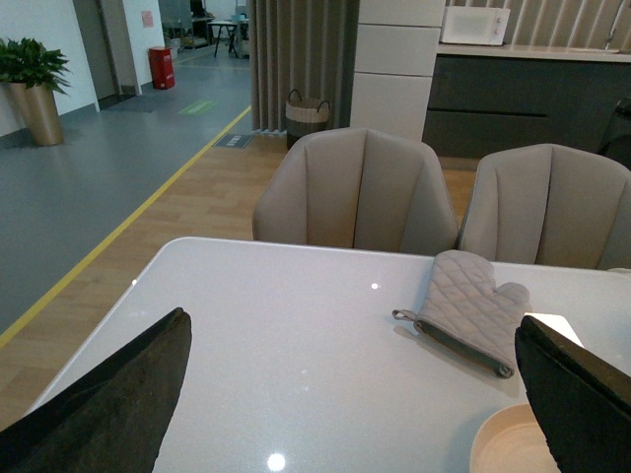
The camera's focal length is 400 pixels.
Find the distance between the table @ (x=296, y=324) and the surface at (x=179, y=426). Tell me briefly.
~216 mm
